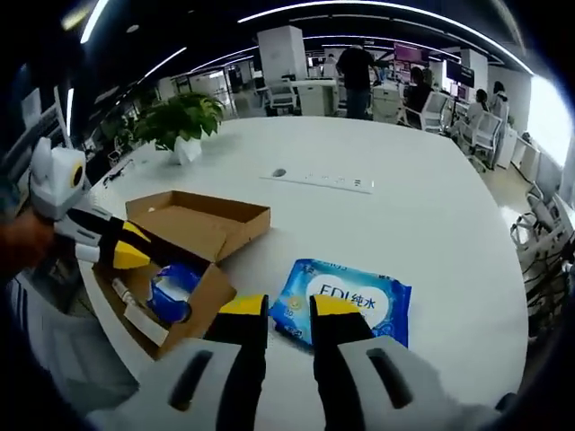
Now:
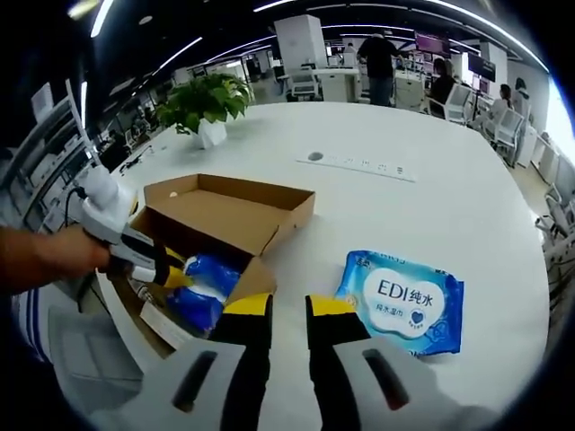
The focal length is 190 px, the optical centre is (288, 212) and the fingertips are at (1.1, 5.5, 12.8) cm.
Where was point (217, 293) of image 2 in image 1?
[184, 296]
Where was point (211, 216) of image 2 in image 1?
[182, 230]
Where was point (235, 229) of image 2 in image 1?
[200, 241]
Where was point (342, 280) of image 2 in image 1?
[286, 284]
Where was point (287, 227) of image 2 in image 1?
[241, 238]
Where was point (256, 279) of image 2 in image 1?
[214, 283]
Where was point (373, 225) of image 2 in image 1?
[324, 236]
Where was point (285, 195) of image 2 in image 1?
[242, 210]
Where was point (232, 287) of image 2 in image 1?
[192, 291]
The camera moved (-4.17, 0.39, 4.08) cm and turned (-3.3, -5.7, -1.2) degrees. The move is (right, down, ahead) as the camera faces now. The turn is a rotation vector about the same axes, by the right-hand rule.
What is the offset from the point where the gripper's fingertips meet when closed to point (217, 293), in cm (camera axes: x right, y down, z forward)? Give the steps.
In image 1: (184, 296)
Lens distortion: too large to triangulate
Depth by eye ≈ 21.3 cm
Right of the camera ≈ -8.9 cm
Down from the camera ≈ 10.3 cm
Offset = (right, down, depth) − fingertips = (-8.9, 10.3, 21.3) − (1.1, 5.5, 12.8) = (-10.0, 4.8, 8.5) cm
Between the fingers? no
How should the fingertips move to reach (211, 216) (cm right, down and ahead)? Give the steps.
In image 1: (182, 230)
Lens distortion: too large to triangulate
Depth by eye ≈ 28.1 cm
Right of the camera ≈ -12.0 cm
Down from the camera ≈ 0.7 cm
Offset = (right, down, depth) − fingertips = (-12.0, 0.7, 28.1) − (1.1, 5.5, 12.8) = (-13.1, -4.8, 15.3) cm
Between the fingers? no
